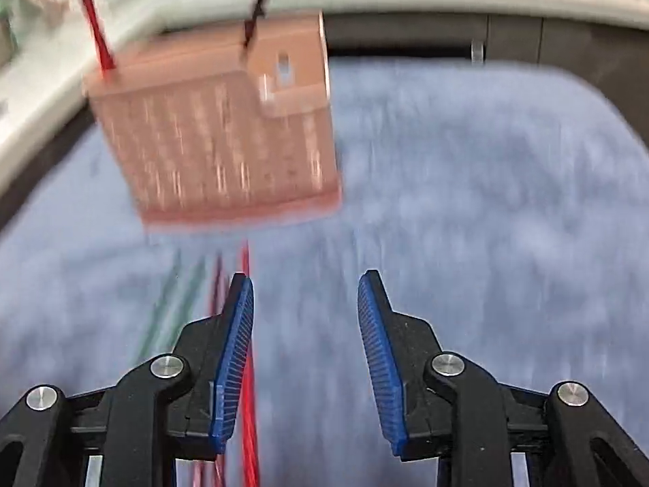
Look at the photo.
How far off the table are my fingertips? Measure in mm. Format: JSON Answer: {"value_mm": 133}
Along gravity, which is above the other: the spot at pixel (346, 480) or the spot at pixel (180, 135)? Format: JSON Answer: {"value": "spot at pixel (180, 135)"}
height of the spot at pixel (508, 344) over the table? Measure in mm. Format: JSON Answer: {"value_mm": 0}
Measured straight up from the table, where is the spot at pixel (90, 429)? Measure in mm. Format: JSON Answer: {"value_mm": 175}
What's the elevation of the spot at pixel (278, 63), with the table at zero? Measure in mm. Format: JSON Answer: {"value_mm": 108}
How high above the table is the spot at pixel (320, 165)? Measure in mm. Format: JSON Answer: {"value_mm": 40}
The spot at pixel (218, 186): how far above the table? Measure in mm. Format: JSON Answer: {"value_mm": 37}
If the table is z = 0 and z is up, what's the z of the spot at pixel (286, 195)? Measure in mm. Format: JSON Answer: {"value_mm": 18}
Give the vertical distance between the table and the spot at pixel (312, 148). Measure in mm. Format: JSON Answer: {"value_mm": 59}
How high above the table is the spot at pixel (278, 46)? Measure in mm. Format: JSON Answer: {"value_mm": 122}
